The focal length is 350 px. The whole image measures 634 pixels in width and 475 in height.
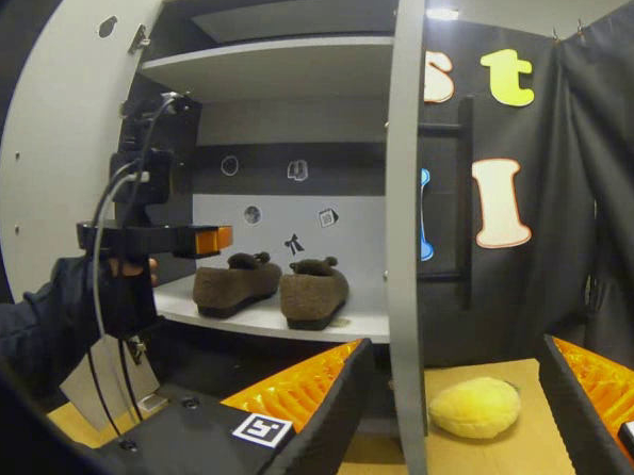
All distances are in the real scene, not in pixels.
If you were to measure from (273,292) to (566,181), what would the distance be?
40.94 inches

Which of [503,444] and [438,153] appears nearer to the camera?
[503,444]

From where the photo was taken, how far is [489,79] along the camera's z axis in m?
0.991

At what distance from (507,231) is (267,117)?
81.7 centimetres

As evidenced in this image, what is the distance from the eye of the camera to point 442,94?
1010 mm

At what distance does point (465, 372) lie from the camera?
959 millimetres

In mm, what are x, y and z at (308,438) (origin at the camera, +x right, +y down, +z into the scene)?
(-10, 66, 86)

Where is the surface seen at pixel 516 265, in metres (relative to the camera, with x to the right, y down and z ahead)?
(0.645, 0.121, 0.984)

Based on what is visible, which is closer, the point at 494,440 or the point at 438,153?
the point at 494,440

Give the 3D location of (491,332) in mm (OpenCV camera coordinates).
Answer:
(561, 388, 1013)

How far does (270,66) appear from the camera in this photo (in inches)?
21.09

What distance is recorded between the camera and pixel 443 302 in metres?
1.017

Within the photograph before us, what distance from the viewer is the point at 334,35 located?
65.8cm

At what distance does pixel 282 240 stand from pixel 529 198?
0.819 m

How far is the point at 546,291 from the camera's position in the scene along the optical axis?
0.972m

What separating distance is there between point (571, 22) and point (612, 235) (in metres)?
1.077

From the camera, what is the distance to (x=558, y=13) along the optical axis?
33.73 inches

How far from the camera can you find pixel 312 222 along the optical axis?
2.425 feet

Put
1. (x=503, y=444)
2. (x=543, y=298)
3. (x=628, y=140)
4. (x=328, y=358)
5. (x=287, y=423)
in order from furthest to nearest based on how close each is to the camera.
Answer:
(x=543, y=298), (x=628, y=140), (x=503, y=444), (x=328, y=358), (x=287, y=423)

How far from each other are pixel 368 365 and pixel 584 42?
57.16 inches

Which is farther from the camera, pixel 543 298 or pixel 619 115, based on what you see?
pixel 543 298

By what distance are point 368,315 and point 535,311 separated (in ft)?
2.635

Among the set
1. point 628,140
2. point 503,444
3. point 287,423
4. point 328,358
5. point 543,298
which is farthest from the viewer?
point 543,298
